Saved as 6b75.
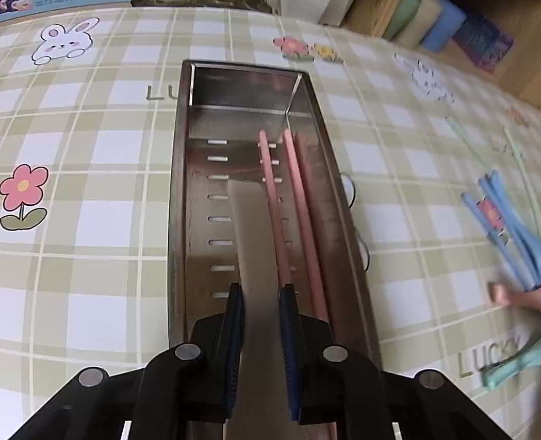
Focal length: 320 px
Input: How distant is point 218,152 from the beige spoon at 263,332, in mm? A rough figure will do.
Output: around 140 mm
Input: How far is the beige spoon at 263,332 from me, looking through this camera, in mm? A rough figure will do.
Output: around 120 mm
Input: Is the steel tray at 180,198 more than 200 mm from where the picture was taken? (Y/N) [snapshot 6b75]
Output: N
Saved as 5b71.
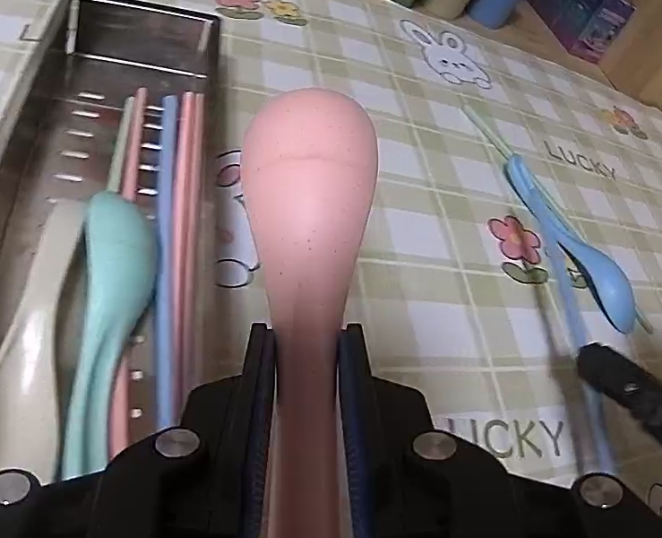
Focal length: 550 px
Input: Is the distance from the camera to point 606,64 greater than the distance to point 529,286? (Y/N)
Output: Y
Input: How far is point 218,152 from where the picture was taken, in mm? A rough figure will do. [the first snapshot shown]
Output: around 220 mm
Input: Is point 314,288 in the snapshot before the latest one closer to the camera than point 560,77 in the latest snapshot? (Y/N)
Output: Y
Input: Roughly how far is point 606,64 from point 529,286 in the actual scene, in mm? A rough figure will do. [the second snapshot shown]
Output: around 562 mm
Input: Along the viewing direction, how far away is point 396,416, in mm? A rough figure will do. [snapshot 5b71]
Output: around 89 mm
